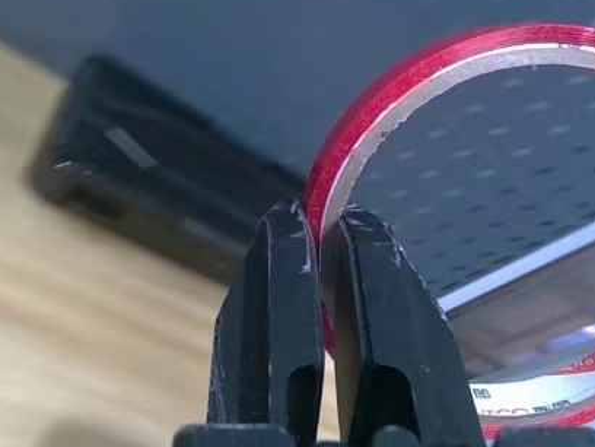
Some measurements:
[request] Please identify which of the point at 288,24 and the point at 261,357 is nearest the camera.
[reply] point at 261,357
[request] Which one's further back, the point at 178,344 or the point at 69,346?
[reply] point at 178,344
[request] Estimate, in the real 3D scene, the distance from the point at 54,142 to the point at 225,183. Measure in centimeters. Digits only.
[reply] 9.1
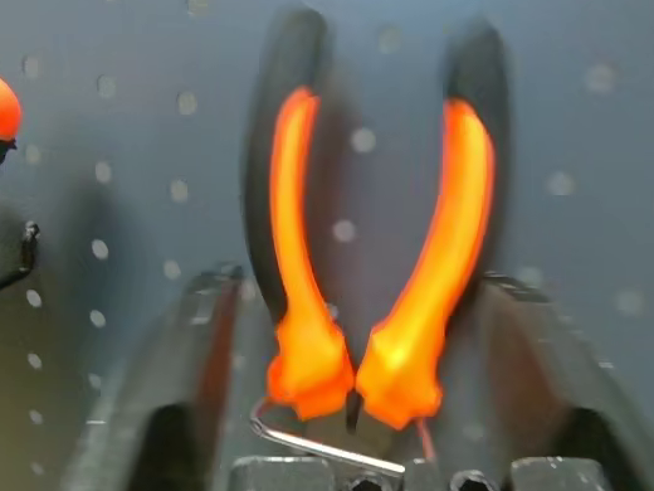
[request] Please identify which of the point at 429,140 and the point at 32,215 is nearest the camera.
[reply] point at 429,140
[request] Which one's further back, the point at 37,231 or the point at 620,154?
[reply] point at 37,231
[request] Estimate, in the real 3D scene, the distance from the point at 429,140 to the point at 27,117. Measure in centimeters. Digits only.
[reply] 12.5
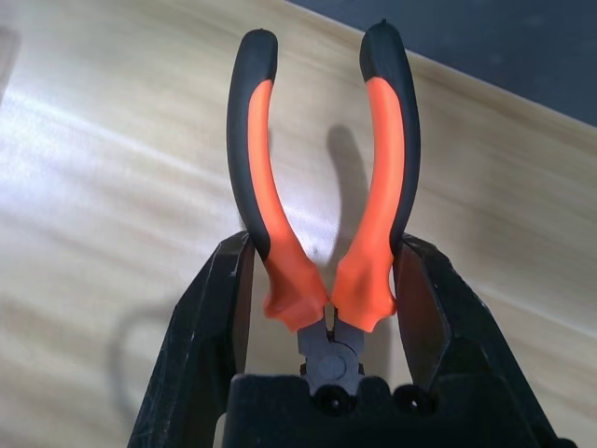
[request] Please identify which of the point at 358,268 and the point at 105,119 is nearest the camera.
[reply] point at 358,268
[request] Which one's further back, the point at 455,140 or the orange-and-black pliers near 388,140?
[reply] point at 455,140
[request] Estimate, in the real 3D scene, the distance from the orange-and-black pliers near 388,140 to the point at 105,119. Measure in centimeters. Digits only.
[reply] 13.7
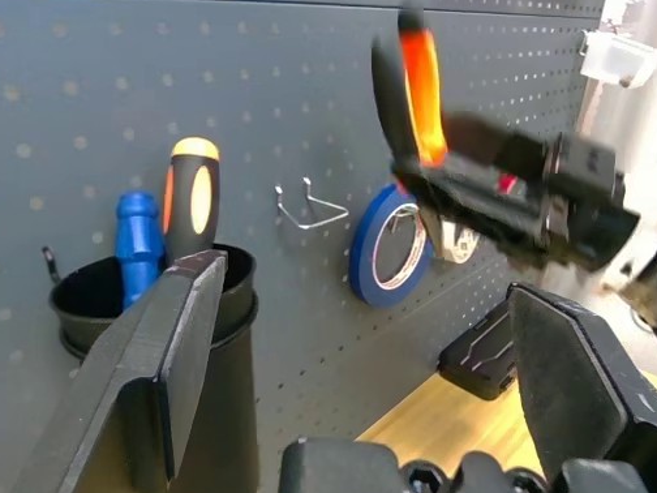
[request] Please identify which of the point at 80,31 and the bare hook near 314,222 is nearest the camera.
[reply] point at 80,31
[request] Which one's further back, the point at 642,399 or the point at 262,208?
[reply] point at 262,208
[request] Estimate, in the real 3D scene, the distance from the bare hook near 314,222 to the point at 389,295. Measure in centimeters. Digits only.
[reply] 12.0
